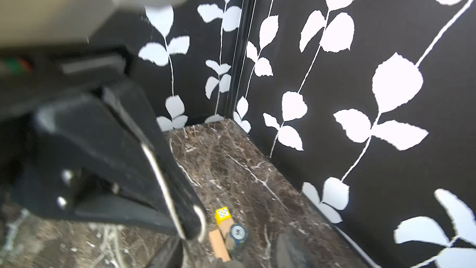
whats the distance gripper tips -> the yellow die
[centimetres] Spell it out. thirty-six centimetres
